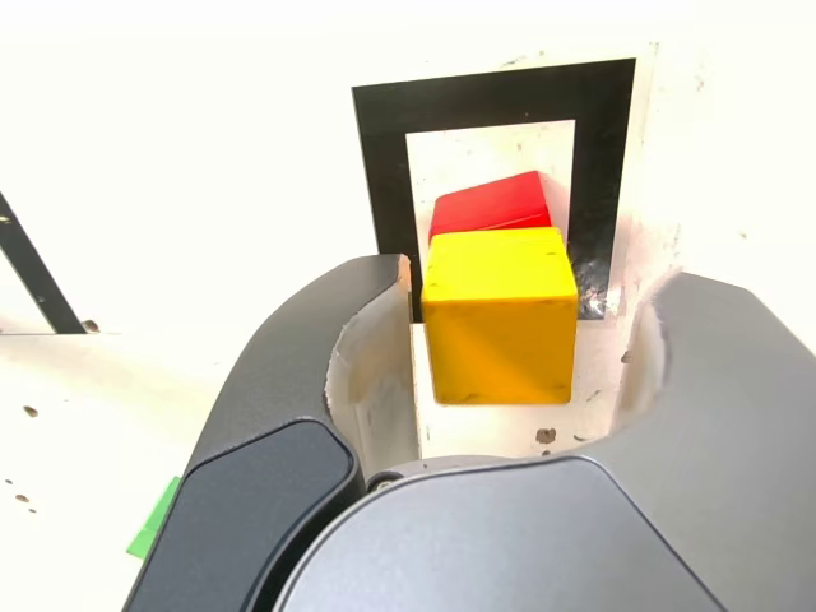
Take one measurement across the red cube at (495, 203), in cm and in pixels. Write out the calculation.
Physical span ≈ 4.2 cm
Edge pixels: (433, 210), (546, 198)
Apparent span = √((546 − 433)² + (210 − 198)²) = 114 px
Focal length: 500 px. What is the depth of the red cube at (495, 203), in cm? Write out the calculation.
Distance from the camera = focal length × physical span / apparent span = 500 × 4.2 / 114 = 18.4 cm
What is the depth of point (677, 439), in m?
0.063
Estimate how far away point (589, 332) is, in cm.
22.6
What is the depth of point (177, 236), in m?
0.227
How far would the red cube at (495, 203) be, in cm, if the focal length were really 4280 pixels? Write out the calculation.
Distance from the camera = focal length × physical span / apparent span = 4280 × 4.2 / 114 = 157.7 cm
